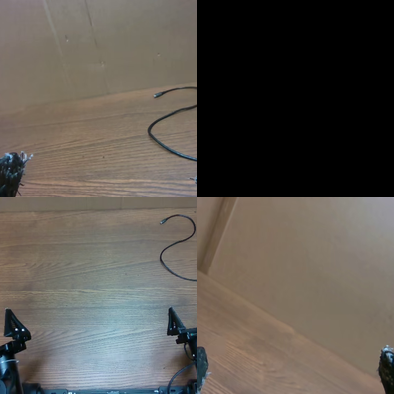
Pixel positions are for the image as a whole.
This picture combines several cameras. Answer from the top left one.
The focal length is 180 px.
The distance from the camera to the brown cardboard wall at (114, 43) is 58.0 centimetres.
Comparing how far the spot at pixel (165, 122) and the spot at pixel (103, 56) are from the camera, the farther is the spot at pixel (103, 56).
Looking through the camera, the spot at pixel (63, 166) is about 38.1 centimetres away.
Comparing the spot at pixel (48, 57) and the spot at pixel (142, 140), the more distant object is the spot at pixel (48, 57).
